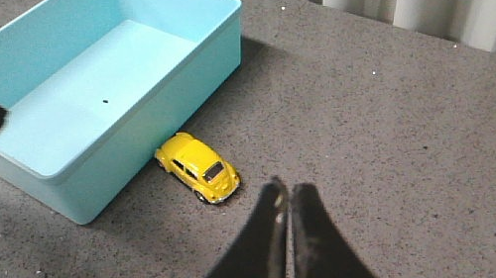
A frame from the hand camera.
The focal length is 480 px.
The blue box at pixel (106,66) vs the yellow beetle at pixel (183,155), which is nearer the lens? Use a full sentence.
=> Between the blue box at pixel (106,66) and the yellow beetle at pixel (183,155), the one more in the foreground is the yellow beetle.
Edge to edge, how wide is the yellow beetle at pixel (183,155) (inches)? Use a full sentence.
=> Width-wise, the yellow beetle at pixel (183,155) comes in at 1.8 in.
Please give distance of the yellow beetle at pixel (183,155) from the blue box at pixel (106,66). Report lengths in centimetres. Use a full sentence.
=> The real-world distance between the yellow beetle at pixel (183,155) and the blue box at pixel (106,66) is approximately 23.8 cm.
